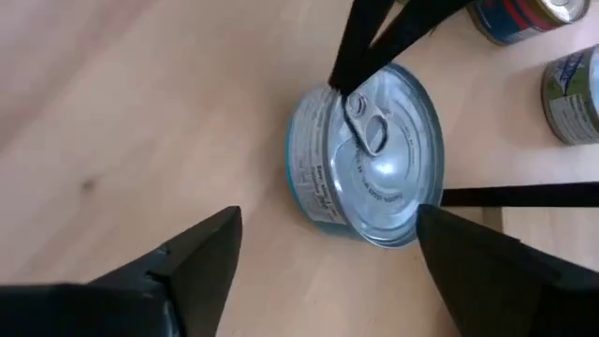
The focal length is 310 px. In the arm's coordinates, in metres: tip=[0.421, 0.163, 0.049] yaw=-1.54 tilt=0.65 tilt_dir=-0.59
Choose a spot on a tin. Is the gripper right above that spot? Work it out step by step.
Tin: pixel (370, 154)
Going straight down, the gripper lands at: (278, 218)
Error right in the picture ~ 0.028 m
Error up in the picture ~ 0.028 m
Picture right, in the arm's axes = (cos(yaw), sin(yaw)) = (cos(-1.54), sin(-1.54)) = (0.031, -1.000)
Picture up, in the arm's axes = (-sin(yaw), cos(yaw)) = (1.000, 0.031)
Move = error right * picture right + error up * picture up = 0.028 * (0.031, -1.000) + 0.028 * (1.000, 0.031) = (0.029, -0.027) m
Goal = tip + move = (0.421, 0.163) + (0.029, -0.027) = (0.450, 0.136) m
Length of the move = sqrt(0.029**2 + (-0.027)**2) = 0.040 m
Lined up (within 0.02 m)? 0.040 >= 0.02, so no
